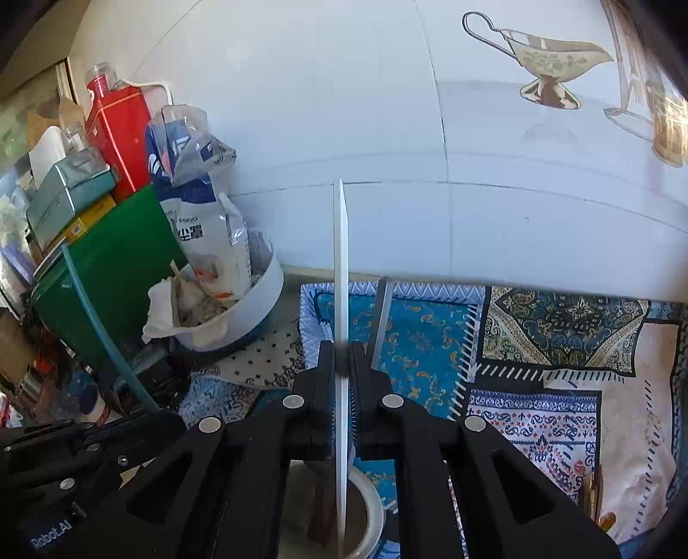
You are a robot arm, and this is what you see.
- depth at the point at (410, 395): 252 millimeters
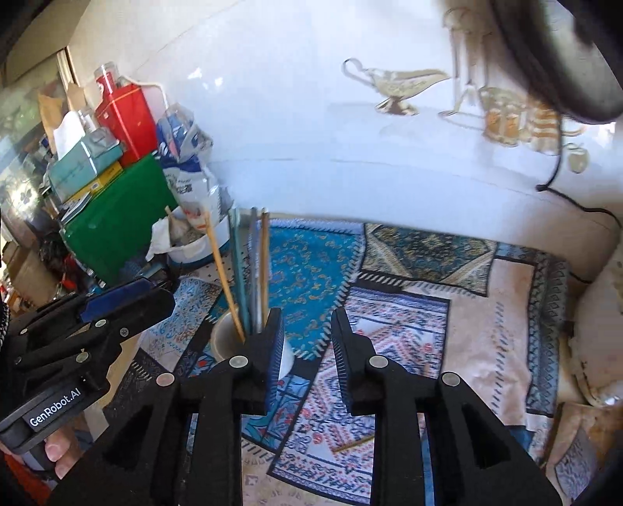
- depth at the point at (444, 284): 353 millimeters
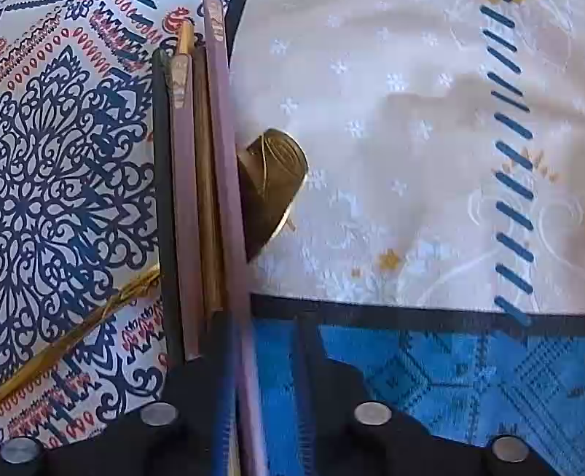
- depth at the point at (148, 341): 139 millimeters
